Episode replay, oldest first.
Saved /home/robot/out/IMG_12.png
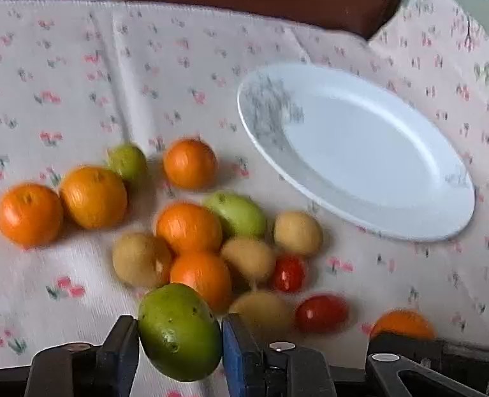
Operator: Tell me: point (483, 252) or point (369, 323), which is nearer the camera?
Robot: point (369, 323)
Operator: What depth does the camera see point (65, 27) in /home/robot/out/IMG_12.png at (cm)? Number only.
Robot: 37.8
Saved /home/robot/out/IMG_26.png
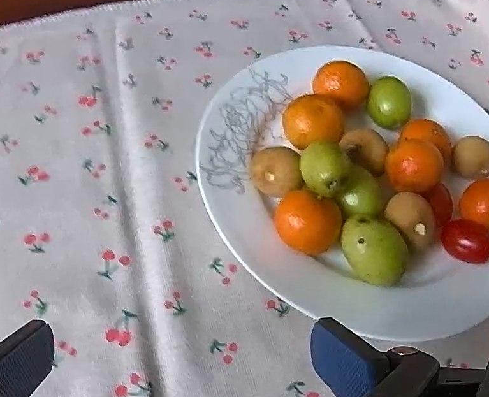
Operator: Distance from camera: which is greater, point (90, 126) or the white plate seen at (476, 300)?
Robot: point (90, 126)
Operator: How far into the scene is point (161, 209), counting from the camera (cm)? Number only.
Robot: 24.7
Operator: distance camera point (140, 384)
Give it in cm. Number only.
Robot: 19.4
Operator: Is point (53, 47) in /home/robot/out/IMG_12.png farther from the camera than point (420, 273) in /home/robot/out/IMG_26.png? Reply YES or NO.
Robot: YES.
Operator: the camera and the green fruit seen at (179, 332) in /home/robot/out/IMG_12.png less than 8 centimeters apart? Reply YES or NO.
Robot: NO.
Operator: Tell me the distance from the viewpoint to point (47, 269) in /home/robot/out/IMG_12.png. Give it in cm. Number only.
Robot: 21.4
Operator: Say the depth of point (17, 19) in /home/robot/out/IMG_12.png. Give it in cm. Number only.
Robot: 36.6
